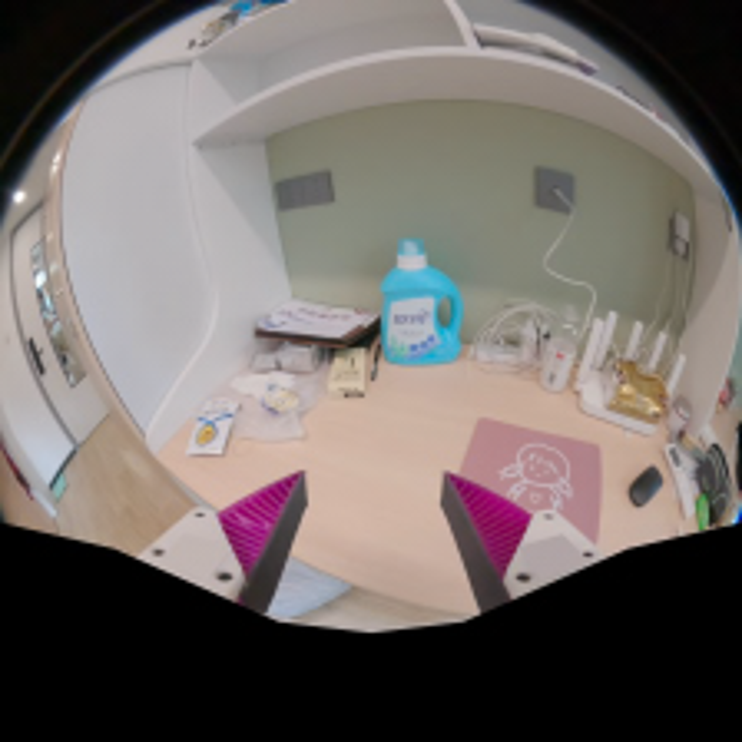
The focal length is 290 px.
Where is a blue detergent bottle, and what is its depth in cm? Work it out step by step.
Location: (412, 332)
Endpoints: (385, 301), (462, 301)
Size in pixels = 462 - 385 = 77 px
Real size ≈ 16.3 cm
Distance from the camera = focal length · real size / size in pixels = 290 · 16.3 / 77 = 61.4 cm
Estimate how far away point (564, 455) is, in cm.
40.7
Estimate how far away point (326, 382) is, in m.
0.63
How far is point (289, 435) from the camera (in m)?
0.51
